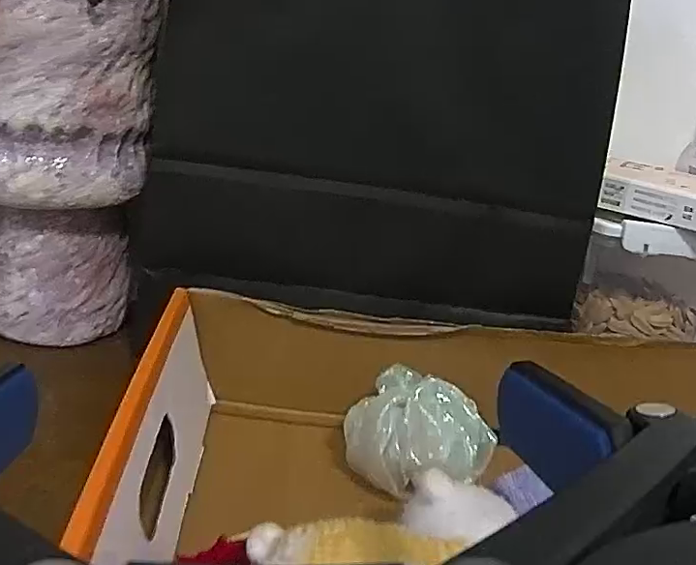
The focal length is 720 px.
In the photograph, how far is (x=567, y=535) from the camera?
7.3 centimetres

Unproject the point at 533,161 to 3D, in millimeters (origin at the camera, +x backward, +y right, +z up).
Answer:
(-389, 104, 65)

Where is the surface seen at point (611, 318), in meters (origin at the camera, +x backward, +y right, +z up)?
(-0.441, 0.168, -0.026)

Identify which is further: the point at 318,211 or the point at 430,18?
the point at 318,211

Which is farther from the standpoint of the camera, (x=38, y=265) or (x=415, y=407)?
(x=38, y=265)

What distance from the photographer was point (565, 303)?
0.418 meters

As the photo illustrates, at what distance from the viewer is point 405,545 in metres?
0.211

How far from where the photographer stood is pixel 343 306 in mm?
413

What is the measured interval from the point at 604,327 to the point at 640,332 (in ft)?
0.087

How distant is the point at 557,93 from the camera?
1.233ft

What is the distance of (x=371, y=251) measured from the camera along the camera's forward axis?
40.7 centimetres

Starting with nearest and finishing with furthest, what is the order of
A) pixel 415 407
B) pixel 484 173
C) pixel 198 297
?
1. pixel 415 407
2. pixel 198 297
3. pixel 484 173

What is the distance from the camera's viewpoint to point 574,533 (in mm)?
73

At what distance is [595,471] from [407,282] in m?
0.329

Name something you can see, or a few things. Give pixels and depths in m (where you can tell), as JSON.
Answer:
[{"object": "wooden table", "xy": [51, 394]}, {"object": "plush toy", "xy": [440, 519], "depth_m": 0.259}]

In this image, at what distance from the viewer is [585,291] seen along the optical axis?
445mm

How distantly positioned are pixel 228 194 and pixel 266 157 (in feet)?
0.098

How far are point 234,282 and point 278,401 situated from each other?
7.4 centimetres
